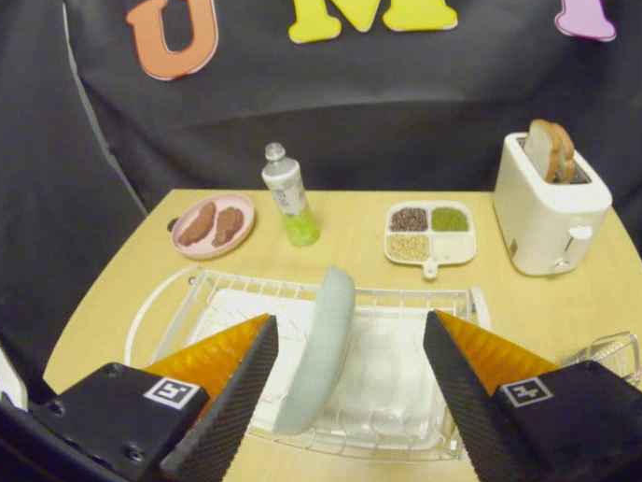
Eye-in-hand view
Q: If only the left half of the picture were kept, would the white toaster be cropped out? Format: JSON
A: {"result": "yes"}
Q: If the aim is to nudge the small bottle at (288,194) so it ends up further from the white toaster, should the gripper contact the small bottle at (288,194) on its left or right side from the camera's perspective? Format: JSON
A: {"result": "right"}
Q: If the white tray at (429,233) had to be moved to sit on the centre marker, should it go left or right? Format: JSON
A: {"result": "left"}
